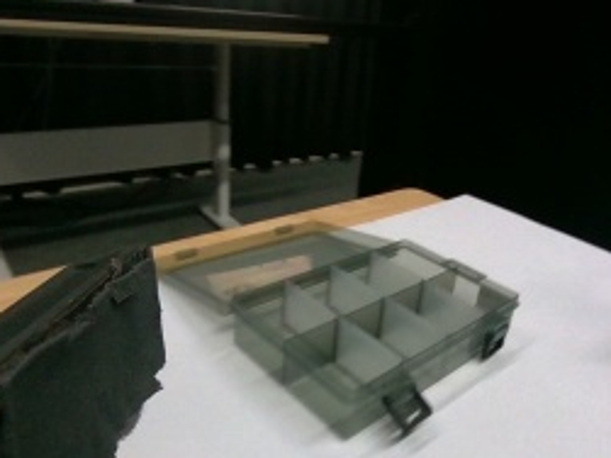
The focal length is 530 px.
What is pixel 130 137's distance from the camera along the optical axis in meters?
1.785

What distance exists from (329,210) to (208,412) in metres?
0.410

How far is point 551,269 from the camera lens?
554mm

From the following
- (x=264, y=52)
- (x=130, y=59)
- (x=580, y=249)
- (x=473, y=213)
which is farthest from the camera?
(x=264, y=52)

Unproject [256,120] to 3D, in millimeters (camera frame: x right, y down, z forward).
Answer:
(-228, -529, 2661)

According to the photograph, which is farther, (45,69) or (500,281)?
(45,69)

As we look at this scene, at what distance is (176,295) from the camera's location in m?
0.465

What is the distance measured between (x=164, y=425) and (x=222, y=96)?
1697 mm

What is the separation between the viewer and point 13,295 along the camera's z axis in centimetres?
47.7

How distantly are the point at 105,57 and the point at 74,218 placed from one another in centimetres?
61.6

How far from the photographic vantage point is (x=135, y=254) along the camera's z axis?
88 millimetres

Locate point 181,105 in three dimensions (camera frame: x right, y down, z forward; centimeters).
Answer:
(-50.9, -51.2, 230.7)

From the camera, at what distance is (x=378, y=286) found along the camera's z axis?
47.7 cm

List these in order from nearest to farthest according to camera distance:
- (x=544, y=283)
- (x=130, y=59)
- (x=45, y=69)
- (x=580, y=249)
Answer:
(x=544, y=283), (x=580, y=249), (x=45, y=69), (x=130, y=59)

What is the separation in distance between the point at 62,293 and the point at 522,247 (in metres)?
0.601

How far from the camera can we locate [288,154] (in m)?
2.854

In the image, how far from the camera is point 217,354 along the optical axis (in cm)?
39.5

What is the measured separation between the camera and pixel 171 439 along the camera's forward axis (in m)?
0.321

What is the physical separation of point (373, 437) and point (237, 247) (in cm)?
27.4

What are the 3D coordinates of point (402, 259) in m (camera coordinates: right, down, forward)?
(0.095, 0.030, 0.506)

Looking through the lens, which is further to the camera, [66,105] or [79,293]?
[66,105]

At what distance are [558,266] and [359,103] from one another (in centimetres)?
258.2

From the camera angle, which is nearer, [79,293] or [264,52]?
[79,293]
